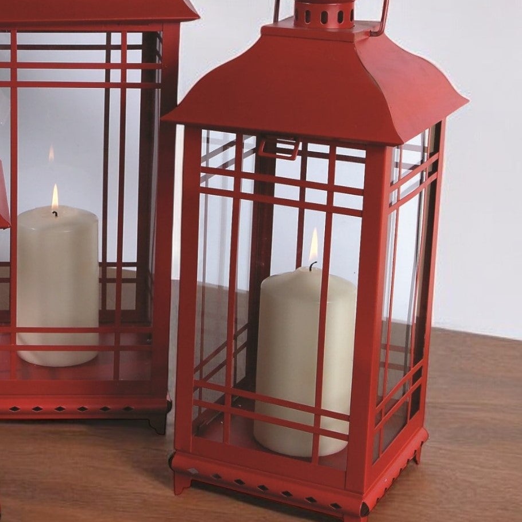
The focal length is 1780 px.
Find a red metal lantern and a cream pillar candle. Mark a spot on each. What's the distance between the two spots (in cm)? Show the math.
Red metal lantern: at (329, 303), depth ≈ 134.1 cm
Cream pillar candle: at (302, 356), depth ≈ 135.9 cm
Offset in the image plane ≈ 4.6 cm
Depth offset = 135.9 − 134.1 = 1.8 cm
Distance = √(offset in the image plane² + depth offset²) = √(4.6² + 1.8²) = 4.9 cm
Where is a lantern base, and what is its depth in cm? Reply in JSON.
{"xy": [294, 487], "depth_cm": 135.8}
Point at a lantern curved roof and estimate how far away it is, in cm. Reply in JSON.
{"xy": [321, 87], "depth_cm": 129.3}
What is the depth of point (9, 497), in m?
1.389
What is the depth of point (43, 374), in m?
1.505
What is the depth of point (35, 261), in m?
1.484
